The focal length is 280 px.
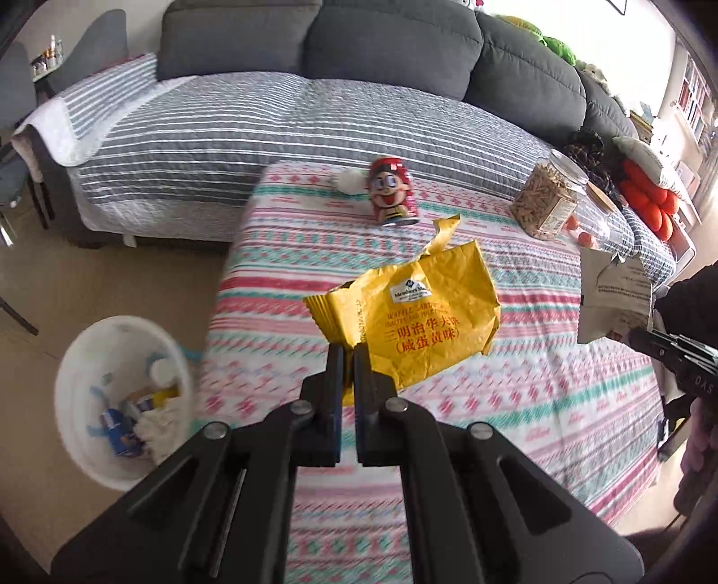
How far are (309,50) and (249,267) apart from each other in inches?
32.03

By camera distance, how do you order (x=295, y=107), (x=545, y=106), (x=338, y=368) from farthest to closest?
(x=545, y=106) → (x=295, y=107) → (x=338, y=368)

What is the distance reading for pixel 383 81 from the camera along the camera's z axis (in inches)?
27.70

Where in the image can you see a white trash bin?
[119, 395]

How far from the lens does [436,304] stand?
14.1 cm

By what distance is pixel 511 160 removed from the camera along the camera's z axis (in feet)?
1.511

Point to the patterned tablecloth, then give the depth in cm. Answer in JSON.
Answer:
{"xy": [515, 404], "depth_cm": 22.4}

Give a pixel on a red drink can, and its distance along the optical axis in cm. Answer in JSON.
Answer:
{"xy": [392, 191], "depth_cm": 31.0}

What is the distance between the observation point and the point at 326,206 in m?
0.358

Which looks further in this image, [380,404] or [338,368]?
[338,368]

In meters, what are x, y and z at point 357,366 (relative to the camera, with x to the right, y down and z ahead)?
(0.004, 0.032, 0.102)

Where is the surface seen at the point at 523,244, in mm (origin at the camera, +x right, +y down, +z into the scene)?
(287, -63, 382)

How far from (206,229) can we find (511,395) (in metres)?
0.617

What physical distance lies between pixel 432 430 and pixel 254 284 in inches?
9.32

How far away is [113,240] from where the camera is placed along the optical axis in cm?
56.2

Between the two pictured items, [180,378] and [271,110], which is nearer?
[180,378]

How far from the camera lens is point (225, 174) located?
43.5 cm

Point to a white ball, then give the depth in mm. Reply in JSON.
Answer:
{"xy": [348, 181], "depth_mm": 355}

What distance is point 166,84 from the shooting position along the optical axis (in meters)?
0.568

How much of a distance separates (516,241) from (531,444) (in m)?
0.310

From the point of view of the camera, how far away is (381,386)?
0.093 meters

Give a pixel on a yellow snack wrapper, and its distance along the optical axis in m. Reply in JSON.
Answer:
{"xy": [422, 319], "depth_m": 0.137}
